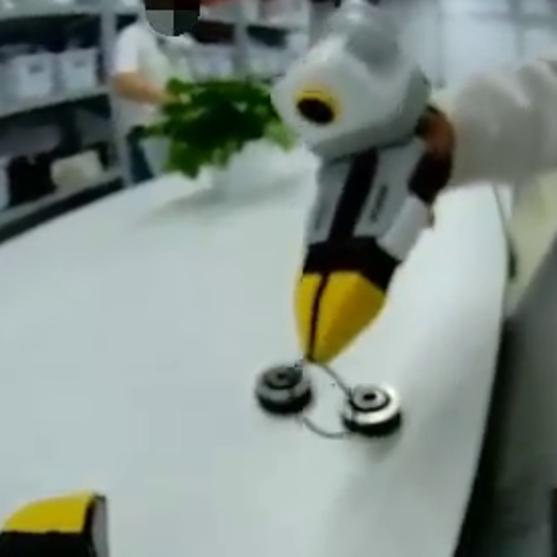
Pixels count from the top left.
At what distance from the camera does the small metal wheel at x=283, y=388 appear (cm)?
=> roughly 30.7 centimetres
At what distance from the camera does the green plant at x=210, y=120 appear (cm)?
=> roughly 84.1 centimetres
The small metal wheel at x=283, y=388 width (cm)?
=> roughly 3.8 centimetres
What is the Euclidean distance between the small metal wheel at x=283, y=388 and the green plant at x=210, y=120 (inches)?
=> roughly 28.5 inches
